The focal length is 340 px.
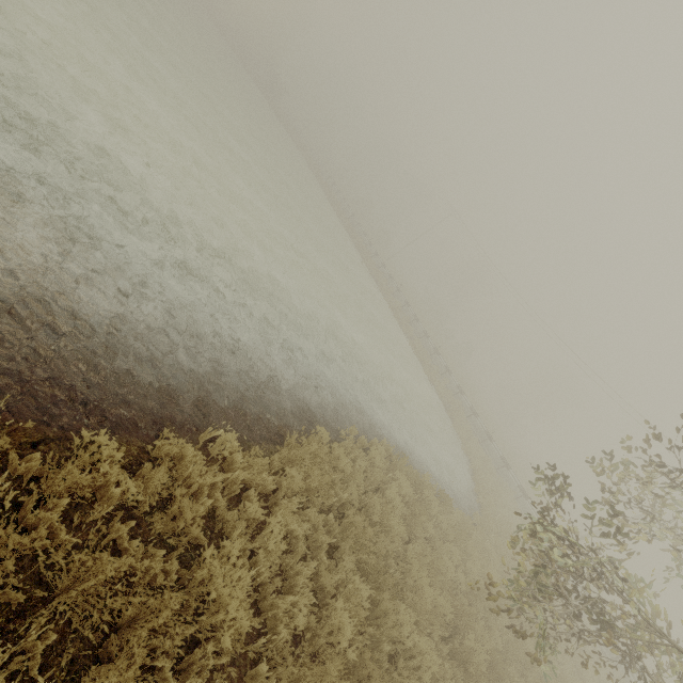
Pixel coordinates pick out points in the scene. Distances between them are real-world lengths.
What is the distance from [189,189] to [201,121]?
9.22 m

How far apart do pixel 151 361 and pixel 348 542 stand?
14.4 ft

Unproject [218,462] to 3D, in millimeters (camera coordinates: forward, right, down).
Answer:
(4777, -1724, 1694)

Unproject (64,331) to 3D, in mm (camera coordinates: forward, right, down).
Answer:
(4344, -3523, -129)

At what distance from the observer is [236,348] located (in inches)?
286

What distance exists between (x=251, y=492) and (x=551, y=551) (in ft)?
19.6

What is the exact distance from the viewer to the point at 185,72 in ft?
67.3

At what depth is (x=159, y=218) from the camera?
8.05m

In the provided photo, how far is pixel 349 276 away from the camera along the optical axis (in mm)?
24297

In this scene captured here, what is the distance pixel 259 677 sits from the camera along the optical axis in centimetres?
364

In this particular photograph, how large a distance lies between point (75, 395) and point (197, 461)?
1.66m

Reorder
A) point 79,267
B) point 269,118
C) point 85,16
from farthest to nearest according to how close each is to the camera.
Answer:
point 269,118
point 85,16
point 79,267

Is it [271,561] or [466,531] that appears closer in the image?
[271,561]

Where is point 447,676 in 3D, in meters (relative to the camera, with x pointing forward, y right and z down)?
(5.99, 1.86, 5.87)

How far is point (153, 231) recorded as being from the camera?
7.48 m

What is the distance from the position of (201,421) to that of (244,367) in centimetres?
195

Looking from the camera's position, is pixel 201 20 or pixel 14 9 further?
pixel 201 20

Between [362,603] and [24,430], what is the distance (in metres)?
5.02

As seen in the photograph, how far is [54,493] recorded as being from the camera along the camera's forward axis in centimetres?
297

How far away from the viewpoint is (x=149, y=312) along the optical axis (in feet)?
19.1

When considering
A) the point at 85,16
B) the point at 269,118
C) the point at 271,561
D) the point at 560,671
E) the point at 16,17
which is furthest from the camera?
the point at 269,118

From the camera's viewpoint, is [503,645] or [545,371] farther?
[545,371]

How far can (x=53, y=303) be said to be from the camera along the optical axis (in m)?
4.46
